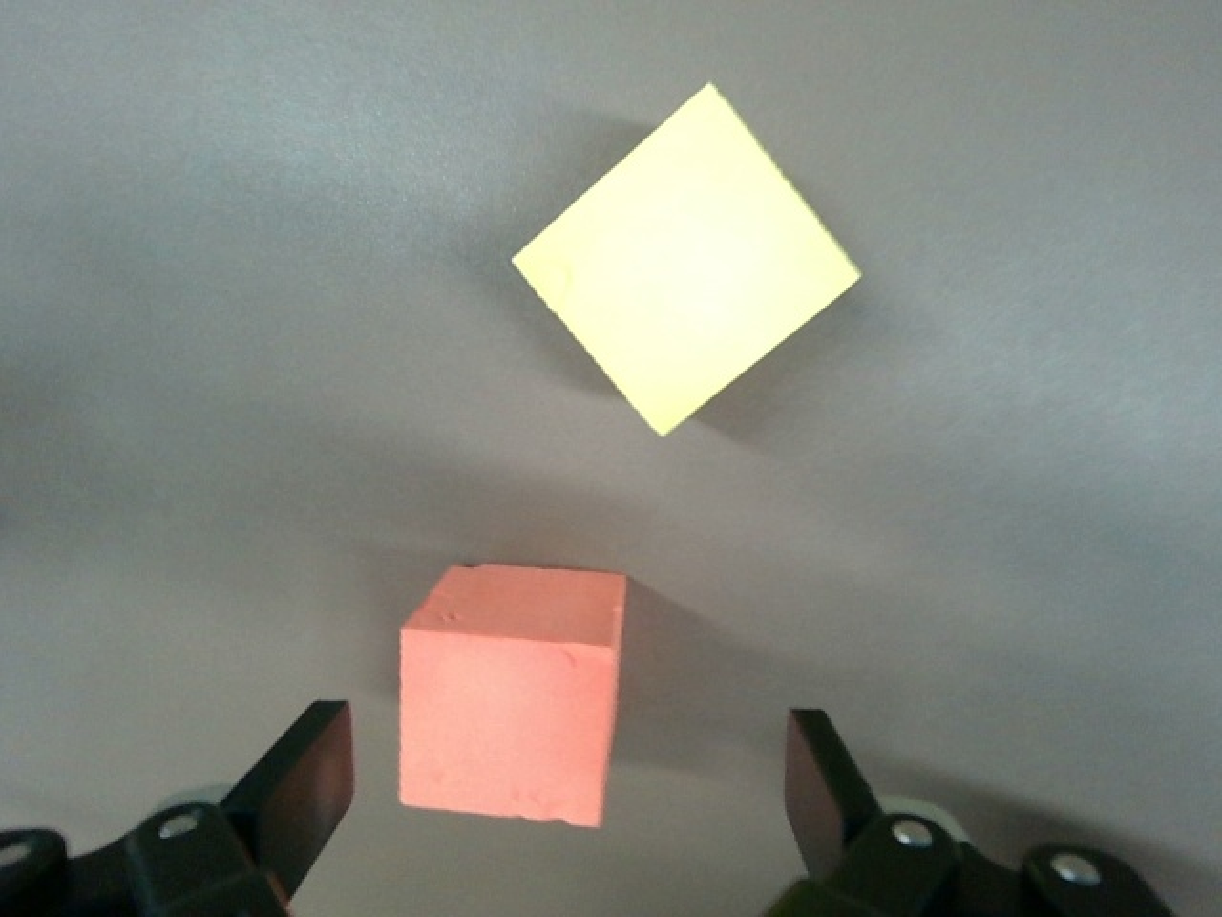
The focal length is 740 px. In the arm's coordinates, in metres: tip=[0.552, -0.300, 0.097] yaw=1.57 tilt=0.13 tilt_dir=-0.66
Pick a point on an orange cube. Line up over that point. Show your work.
Orange cube: at (512, 692)
Going straight down, the gripper lands at: (592, 658)
Gap right in the image ≈ -0.023 m
Gap up in the image ≈ -0.011 m
Image right, in the arm's axes = (cos(yaw), sin(yaw)) = (cos(1.57), sin(1.57)) = (0.001, 1.000)
Image up, in the arm's axes = (-sin(yaw), cos(yaw)) = (-1.000, 0.001)
Move = gap right × image right + gap up × image up = -0.023 × (0.001, 1.000) + (-0.011) × (-1.000, 0.001) = (0.011, -0.023) m
Target = tip + move = (0.552, -0.300) + (0.011, -0.023) = (0.563, -0.323) m
Distance to move = √(0.011² + (-0.023)²) = 0.025 m
Lined up already (within 0.02 m)? 0.025 ≥ 0.02, so no
